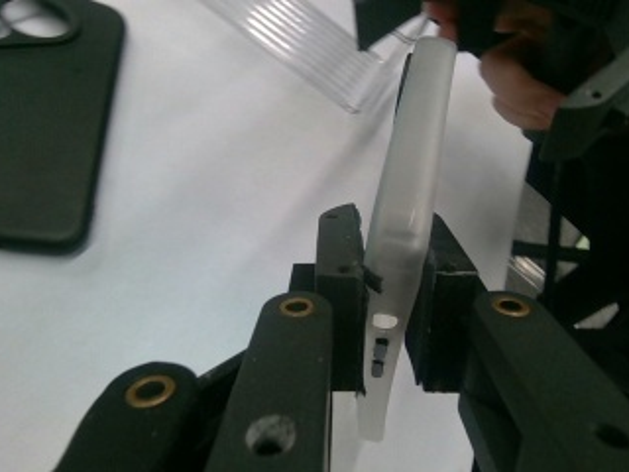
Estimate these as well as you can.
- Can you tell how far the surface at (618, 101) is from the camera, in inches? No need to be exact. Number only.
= 5
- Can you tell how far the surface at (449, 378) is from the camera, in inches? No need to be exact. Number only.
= 3
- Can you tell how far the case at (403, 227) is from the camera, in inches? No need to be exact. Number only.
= 3
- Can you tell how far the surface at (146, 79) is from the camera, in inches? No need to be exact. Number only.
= 10
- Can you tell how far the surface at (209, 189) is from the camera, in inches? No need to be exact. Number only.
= 10
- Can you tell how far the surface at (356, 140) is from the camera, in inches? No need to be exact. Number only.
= 13
